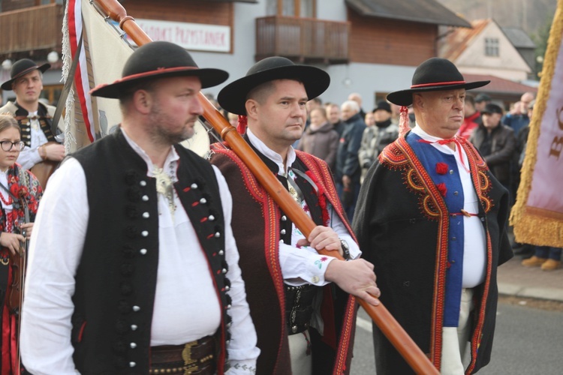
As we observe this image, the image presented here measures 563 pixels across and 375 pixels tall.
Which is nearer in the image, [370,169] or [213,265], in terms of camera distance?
[213,265]

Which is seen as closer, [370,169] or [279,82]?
[279,82]

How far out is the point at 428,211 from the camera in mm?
4188

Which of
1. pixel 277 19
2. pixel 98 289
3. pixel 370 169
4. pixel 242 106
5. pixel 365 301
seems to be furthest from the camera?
pixel 277 19

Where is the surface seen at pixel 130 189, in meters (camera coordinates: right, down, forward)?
(-0.49, 0.01, 2.53)

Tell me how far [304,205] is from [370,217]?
33.4 inches

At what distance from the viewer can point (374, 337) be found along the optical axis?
4414 millimetres

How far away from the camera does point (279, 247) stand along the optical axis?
3.40 m

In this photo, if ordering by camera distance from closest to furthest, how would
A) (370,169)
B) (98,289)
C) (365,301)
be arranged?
(98,289), (365,301), (370,169)

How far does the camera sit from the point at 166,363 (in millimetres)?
2623

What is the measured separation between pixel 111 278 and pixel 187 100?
0.64 meters

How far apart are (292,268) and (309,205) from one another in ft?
1.27

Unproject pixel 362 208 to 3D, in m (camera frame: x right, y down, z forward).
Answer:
(0.46, 0.12, 4.41)

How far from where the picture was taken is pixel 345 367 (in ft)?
11.8

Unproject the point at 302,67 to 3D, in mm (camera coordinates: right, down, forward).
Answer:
(92, -538, 3496)

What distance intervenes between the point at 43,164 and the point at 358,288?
3.68 metres

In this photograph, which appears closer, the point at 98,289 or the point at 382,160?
the point at 98,289

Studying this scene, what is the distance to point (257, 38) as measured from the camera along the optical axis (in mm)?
26125

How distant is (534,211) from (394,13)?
84.5 ft

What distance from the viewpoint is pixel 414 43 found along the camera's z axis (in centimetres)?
3062

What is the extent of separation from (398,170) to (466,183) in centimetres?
37

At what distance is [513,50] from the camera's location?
5181 centimetres

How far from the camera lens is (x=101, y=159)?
2.53 metres
